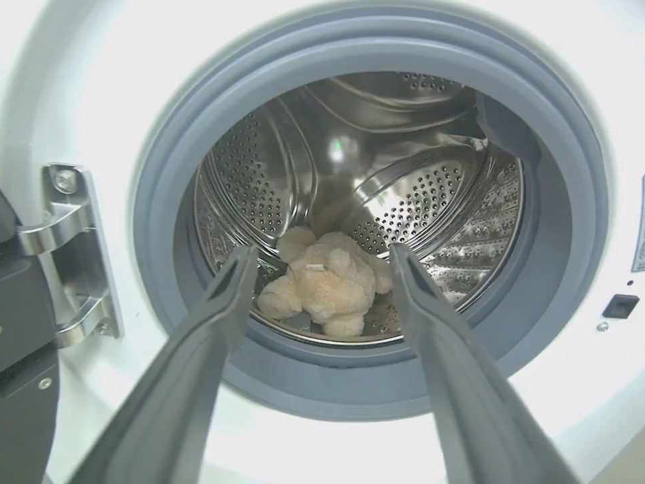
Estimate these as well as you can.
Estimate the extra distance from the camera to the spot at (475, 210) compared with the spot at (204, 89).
about 16.7 in
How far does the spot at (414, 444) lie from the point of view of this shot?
about 13.3 in
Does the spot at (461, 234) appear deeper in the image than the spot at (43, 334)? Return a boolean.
true
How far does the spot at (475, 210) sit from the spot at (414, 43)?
about 19.7 in
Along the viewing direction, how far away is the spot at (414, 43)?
about 6.5 in
